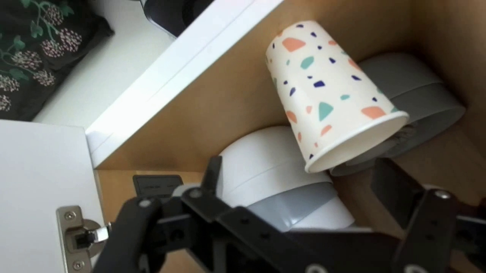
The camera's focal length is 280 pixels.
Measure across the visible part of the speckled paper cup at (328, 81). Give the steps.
Real size ≈ 12.2 cm
Endpoints: (302, 21), (361, 153)
Apparent size = √((361 - 302)² + (153 - 21)²) = 145 px
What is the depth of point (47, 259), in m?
0.233
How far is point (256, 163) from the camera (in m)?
0.385
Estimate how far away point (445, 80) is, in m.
0.331
